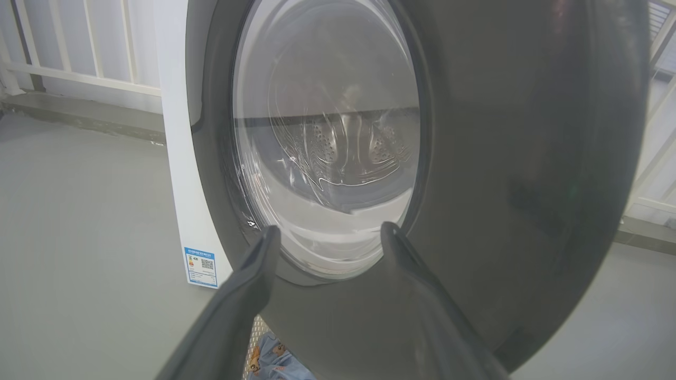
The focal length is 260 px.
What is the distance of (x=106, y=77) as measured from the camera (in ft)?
3.762

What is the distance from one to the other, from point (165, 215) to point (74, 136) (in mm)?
802

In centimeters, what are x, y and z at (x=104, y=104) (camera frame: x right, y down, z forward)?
(-119.3, -51.9, 127.7)

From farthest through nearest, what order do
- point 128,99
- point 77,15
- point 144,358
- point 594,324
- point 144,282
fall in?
point 128,99
point 77,15
point 594,324
point 144,282
point 144,358

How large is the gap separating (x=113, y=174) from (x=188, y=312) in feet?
2.375

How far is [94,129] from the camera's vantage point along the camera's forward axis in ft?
3.823

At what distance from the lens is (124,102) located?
1266mm

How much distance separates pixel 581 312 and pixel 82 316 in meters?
1.340

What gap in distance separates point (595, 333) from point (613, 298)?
286 mm

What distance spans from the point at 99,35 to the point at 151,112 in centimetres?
36.7

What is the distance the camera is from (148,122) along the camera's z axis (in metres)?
1.221

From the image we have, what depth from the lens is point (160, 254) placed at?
2.212ft

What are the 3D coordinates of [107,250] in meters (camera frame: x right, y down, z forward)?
(-0.597, 0.117, 0.653)

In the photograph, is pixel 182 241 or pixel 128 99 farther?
pixel 128 99

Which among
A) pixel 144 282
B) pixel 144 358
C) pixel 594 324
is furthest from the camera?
pixel 594 324

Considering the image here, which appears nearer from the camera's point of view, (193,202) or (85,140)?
(193,202)

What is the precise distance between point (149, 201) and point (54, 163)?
0.461 m

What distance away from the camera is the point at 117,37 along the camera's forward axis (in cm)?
105.9

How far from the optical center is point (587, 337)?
2.359ft

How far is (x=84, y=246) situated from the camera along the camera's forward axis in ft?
2.120

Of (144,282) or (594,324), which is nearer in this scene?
(144,282)

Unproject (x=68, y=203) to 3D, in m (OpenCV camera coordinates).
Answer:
(-0.828, -0.006, 0.763)

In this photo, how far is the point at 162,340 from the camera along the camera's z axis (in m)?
0.496
